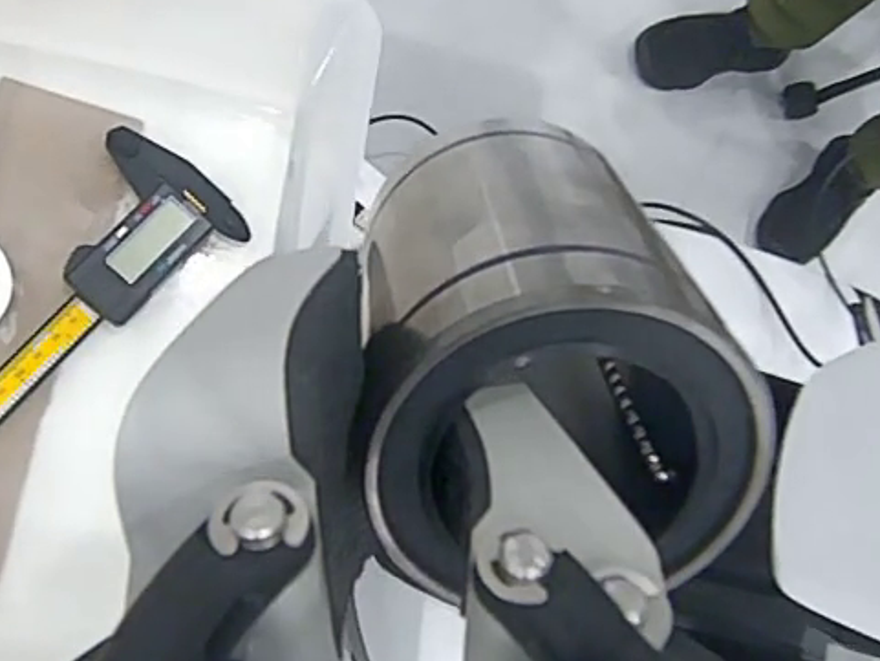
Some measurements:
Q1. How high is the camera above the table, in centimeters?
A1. 39.5

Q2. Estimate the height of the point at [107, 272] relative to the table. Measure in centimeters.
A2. 2.0

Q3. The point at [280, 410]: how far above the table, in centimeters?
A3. 28.9

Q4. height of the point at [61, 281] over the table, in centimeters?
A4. 0.0

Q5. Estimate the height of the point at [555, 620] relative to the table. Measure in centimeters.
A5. 31.5

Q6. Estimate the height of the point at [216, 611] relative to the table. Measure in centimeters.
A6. 30.5

